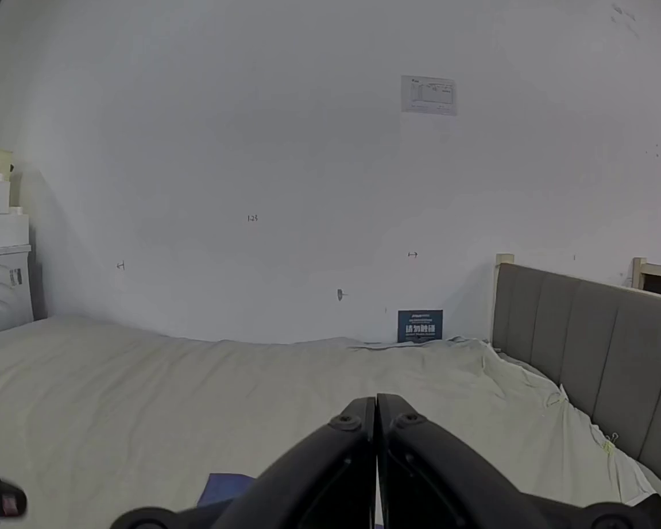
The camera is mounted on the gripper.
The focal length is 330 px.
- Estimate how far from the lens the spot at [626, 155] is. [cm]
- Approx. 107.7 cm
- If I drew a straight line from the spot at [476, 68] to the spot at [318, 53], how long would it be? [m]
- Approx. 0.663 m
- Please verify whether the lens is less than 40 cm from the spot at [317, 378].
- Nope
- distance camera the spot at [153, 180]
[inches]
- Approx. 49.0 in
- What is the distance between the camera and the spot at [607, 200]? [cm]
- Approx. 111.3 cm
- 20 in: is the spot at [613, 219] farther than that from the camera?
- Yep
